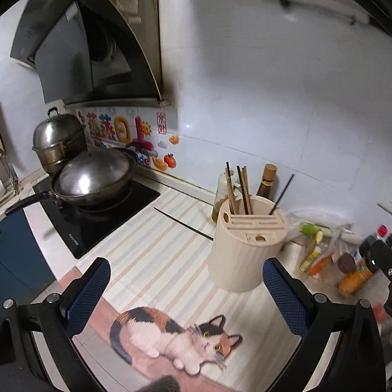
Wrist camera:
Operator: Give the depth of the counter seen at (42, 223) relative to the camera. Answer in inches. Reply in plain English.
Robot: The range from the camera to the counter seen at (42, 223) is 20.7 inches.
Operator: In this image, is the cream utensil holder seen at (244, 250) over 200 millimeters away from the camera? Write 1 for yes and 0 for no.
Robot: 1
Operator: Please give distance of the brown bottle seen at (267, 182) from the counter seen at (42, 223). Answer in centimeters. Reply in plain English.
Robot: Straight-line distance, the brown bottle seen at (267, 182) to the counter seen at (42, 223): 80.4 centimeters.
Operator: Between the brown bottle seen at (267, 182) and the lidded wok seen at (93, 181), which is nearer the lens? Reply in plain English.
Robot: When the lidded wok seen at (93, 181) and the brown bottle seen at (267, 182) are compared by distance to the camera, the closer is the brown bottle.
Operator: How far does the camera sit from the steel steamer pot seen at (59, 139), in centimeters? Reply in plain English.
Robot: In this image, the depth of the steel steamer pot seen at (59, 139) is roughly 56.5 centimeters.
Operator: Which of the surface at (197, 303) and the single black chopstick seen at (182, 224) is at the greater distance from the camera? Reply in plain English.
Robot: Of the surface at (197, 303) and the single black chopstick seen at (182, 224), the one sitting further away is the single black chopstick seen at (182, 224).
